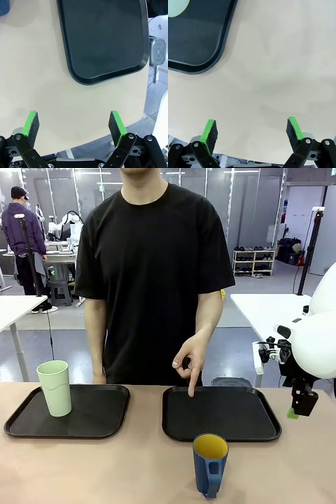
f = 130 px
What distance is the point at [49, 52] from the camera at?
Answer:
27 centimetres
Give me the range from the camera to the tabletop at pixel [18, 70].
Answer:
26 centimetres
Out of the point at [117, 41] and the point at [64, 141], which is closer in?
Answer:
the point at [117, 41]
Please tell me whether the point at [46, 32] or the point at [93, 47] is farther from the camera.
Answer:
the point at [93, 47]
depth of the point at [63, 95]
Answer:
32 centimetres
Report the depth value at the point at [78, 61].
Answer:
30 centimetres
